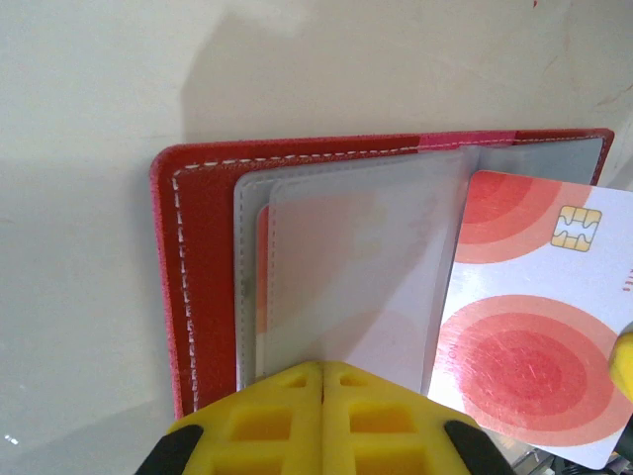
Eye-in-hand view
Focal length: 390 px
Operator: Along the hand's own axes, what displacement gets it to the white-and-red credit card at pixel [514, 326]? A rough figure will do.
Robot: Right 53 mm / up 3 mm / forward 17 mm.
